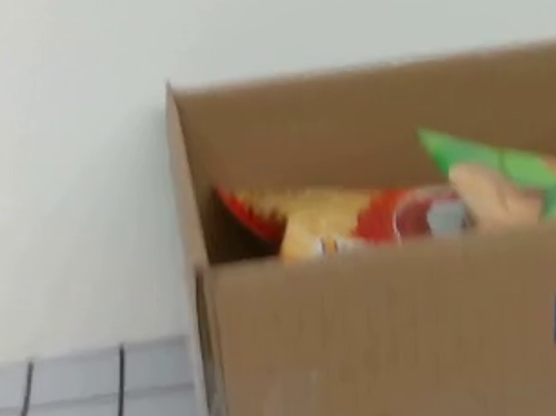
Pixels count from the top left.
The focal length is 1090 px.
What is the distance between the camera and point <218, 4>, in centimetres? Around 55.5cm
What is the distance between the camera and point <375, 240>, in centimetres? Around 48.4cm
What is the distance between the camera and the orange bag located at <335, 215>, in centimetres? Around 50.1cm
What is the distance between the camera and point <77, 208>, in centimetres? Around 59.4cm
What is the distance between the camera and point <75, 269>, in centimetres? Around 61.1cm
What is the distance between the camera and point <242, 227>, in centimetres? Around 56.5cm
